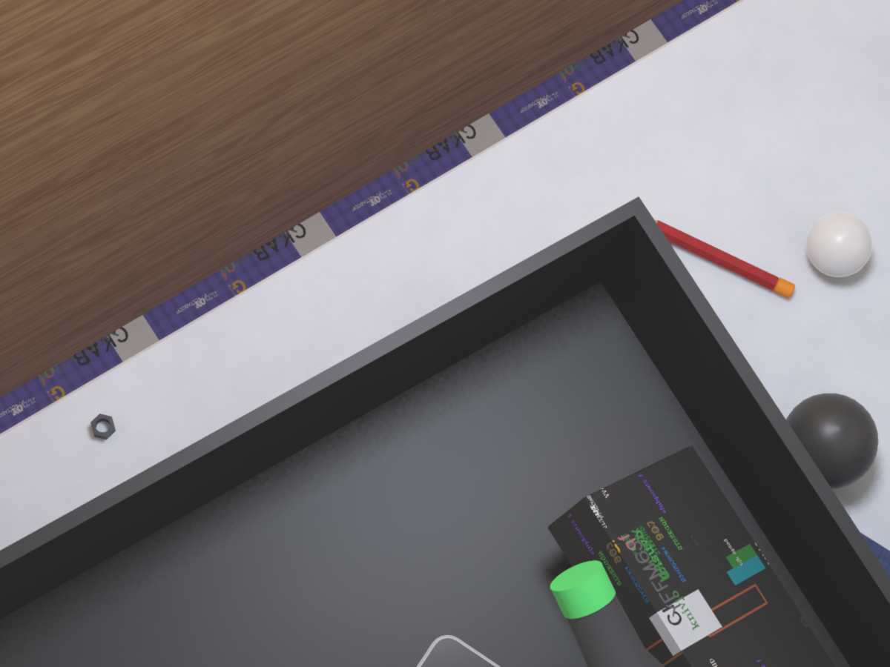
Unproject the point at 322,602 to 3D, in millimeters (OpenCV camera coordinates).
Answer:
(-70, 155, 1286)

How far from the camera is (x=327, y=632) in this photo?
128.1cm

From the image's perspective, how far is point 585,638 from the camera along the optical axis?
1166 mm

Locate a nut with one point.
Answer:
[99,419]

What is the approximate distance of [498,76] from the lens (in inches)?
81.93

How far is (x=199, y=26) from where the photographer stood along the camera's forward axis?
156.2 centimetres

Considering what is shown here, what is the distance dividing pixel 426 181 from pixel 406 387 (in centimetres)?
83.7

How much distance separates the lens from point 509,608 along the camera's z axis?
1295 millimetres

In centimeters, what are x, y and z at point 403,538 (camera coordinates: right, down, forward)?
(-2.4, 12.0, 130.1)

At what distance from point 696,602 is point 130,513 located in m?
0.32

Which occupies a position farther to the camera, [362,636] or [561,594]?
[362,636]

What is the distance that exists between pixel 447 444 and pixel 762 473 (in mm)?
186

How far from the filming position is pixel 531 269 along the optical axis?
1234 mm

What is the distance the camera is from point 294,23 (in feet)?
5.45

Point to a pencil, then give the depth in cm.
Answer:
(727, 260), 136.6 cm

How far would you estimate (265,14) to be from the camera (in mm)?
1614

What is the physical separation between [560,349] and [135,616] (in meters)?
0.30

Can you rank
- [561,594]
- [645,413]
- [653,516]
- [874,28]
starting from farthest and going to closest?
[874,28]
[645,413]
[653,516]
[561,594]

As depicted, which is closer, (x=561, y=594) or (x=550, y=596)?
(x=561, y=594)
